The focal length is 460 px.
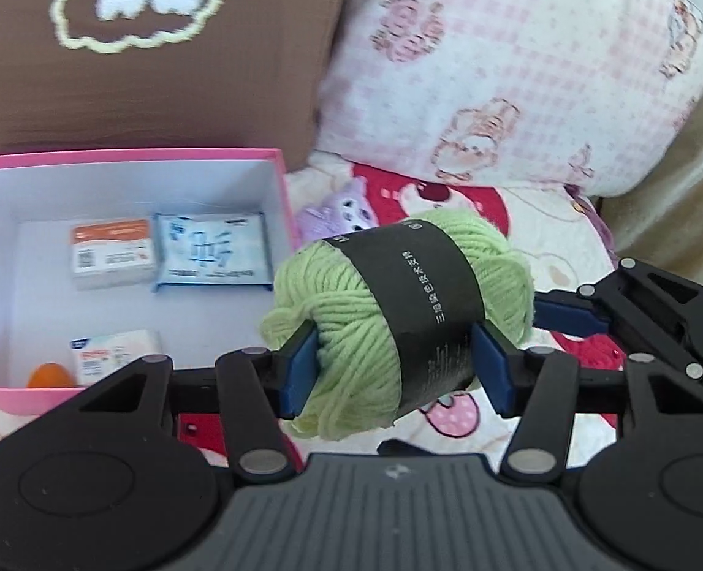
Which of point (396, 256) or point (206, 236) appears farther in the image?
point (206, 236)

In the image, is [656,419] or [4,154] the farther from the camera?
[4,154]

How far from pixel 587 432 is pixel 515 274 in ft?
1.415

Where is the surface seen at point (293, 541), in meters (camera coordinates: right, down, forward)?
(-0.008, 0.033, 0.051)

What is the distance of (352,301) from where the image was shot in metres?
0.135

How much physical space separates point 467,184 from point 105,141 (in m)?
0.464

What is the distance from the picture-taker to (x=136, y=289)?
41.2cm

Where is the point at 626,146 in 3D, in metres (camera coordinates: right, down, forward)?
(0.444, -0.215, 0.620)

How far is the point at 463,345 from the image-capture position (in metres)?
0.141

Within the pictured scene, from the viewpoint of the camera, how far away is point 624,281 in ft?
0.588

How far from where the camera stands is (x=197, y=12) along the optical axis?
1.040 feet

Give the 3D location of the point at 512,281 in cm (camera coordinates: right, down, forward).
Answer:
(5.7, -0.1, 15.6)

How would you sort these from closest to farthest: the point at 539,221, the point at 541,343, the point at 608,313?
the point at 608,313, the point at 541,343, the point at 539,221

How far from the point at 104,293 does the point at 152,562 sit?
41.5cm

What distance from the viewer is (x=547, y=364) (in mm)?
96

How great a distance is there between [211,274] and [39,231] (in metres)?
0.201

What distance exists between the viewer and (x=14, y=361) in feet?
1.122

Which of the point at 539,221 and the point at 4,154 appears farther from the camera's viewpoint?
the point at 539,221

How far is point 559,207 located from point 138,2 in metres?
0.632

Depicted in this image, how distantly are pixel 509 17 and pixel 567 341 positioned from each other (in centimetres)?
40.2

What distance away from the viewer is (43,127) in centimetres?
33.1

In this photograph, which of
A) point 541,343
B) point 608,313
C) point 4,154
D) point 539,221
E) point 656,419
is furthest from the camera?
point 539,221

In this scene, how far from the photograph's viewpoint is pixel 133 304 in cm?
40.7
